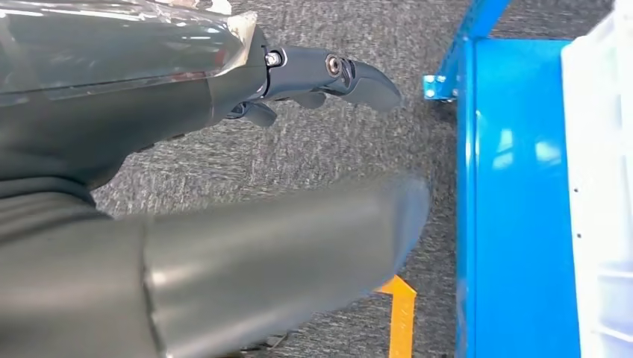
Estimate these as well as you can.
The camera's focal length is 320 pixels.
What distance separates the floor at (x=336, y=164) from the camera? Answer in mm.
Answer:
Maybe 524 millimetres.
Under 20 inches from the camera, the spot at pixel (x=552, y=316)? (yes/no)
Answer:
yes
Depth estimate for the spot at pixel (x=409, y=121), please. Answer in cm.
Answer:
About 53.3 centimetres.
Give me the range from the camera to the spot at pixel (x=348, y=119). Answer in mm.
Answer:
Roughly 534 millimetres from the viewpoint.
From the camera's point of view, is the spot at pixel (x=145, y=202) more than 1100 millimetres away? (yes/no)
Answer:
no
